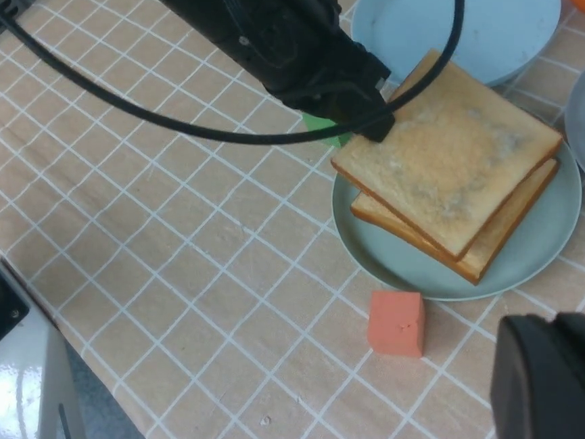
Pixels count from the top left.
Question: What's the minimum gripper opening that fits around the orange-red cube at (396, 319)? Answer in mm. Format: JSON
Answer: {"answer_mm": 38}

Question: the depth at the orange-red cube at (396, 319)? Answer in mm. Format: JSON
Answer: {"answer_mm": 420}

